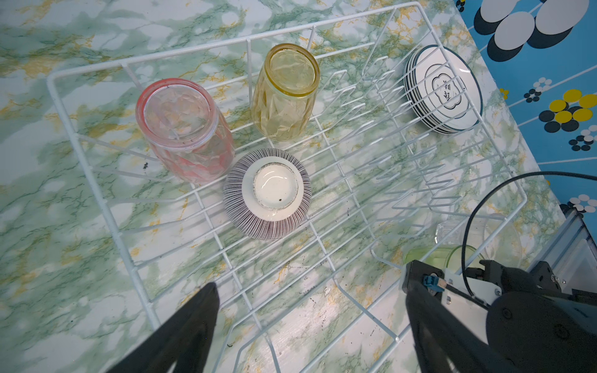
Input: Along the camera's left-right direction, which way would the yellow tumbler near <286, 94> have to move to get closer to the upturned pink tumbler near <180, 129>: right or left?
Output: left
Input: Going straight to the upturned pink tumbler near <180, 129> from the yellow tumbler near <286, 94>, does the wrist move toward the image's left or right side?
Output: left
